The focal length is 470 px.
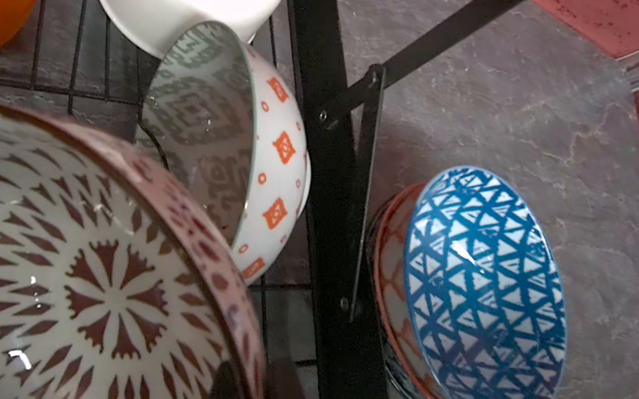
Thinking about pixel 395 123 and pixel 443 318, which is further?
pixel 395 123

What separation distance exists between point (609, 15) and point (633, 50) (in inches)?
3.18

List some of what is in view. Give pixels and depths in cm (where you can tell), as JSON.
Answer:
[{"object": "blue triangle-patterned bowl", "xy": [479, 295], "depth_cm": 31.3}, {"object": "black wire dish rack", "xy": [342, 179]}, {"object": "maroon-patterned bowl", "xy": [18, 309], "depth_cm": 13.3}, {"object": "orange-lattice bowl", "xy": [388, 249], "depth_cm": 24.7}, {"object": "grey-green patterned bowl", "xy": [208, 119]}]

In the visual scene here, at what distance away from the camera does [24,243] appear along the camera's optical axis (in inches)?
5.04

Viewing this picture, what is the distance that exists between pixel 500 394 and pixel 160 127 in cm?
21.4

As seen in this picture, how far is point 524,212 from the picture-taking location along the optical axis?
0.29 m

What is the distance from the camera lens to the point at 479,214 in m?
0.30

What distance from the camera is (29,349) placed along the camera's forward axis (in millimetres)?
136

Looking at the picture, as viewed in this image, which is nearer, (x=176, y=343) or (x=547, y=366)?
(x=176, y=343)

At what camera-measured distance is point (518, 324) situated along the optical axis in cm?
30.1

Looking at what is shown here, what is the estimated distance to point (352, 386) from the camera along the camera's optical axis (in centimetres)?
25.1

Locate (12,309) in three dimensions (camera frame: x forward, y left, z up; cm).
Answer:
(13.3, 9.0, -3.0)

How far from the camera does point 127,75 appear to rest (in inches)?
10.22

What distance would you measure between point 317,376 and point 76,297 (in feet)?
0.55

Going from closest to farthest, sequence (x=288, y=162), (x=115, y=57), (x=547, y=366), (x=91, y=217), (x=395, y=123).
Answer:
1. (x=91, y=217)
2. (x=288, y=162)
3. (x=115, y=57)
4. (x=547, y=366)
5. (x=395, y=123)

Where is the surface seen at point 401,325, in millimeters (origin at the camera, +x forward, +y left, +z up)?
(236, -35, -51)

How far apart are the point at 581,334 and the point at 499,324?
19.3 cm

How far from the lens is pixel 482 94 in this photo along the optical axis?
46.6 cm
